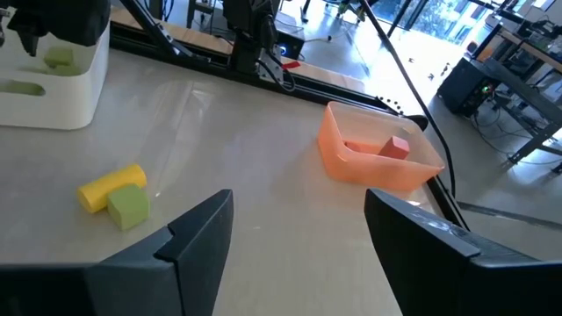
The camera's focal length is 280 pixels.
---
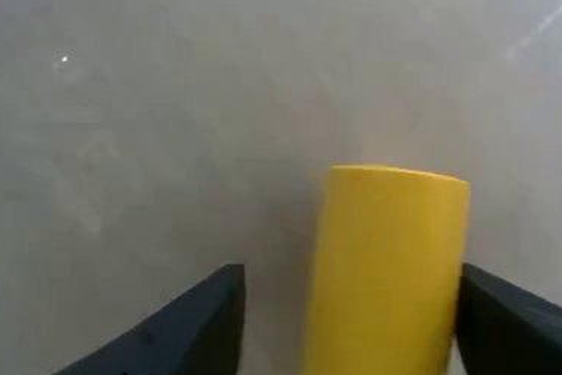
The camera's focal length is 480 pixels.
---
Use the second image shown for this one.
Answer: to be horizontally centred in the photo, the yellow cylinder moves left.
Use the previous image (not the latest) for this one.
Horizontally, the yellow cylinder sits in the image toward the left.
